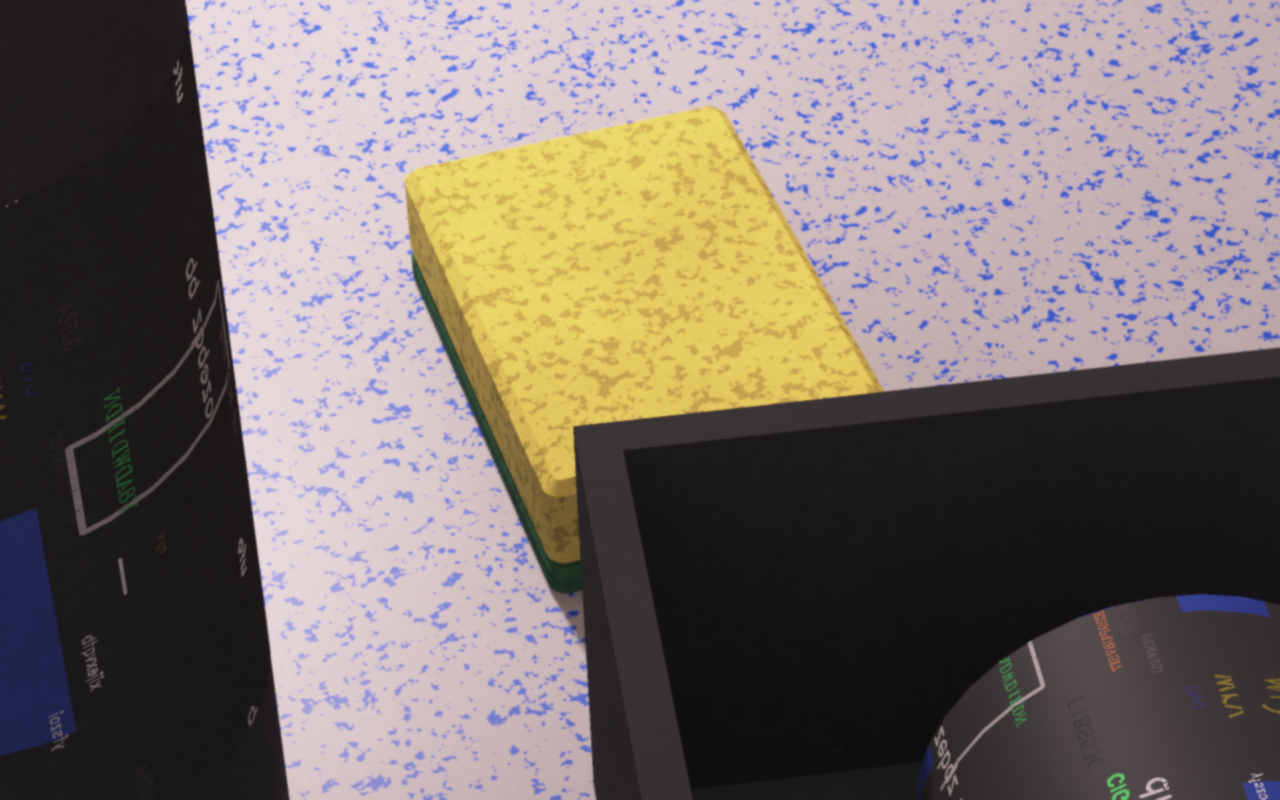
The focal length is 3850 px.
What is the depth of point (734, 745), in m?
0.600
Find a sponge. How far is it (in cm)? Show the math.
Location: (616, 298)
Edge pixels: (467, 397), (784, 216)
Span in the image = sqrt((784 - 467)**2 + (397 - 216)**2) = 365 px
True span ~ 6.5 cm
Distance from the camera = focal length * true span / span in the image = 3850 * 6.5 / 365 = 68.6 cm
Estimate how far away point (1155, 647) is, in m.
0.527
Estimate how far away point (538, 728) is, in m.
0.620
